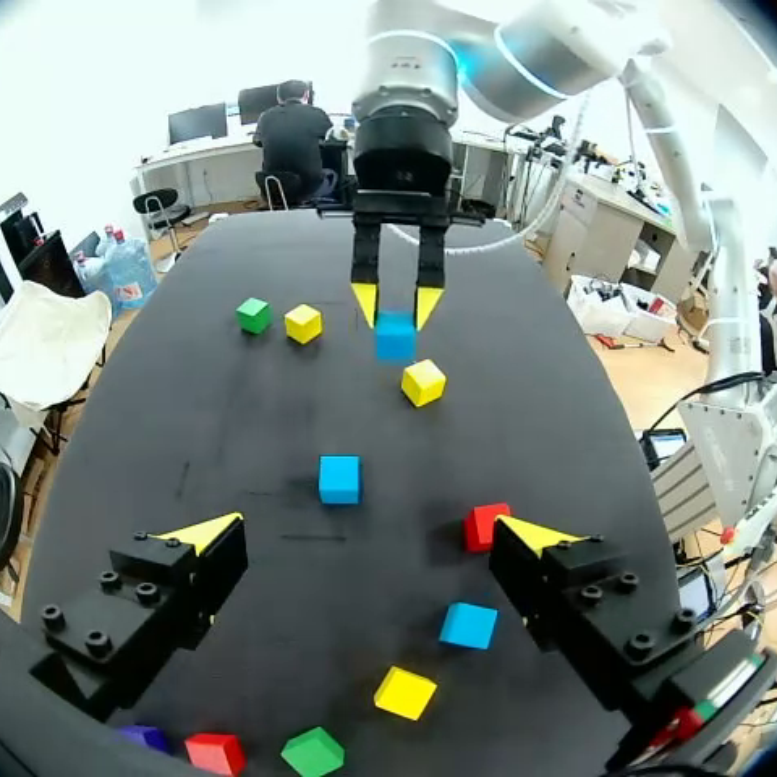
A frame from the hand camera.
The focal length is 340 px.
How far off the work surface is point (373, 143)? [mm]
235 millimetres.
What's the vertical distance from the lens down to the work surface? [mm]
271 millimetres.
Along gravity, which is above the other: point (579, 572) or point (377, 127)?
Point (377, 127).
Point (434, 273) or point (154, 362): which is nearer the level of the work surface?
Point (154, 362).
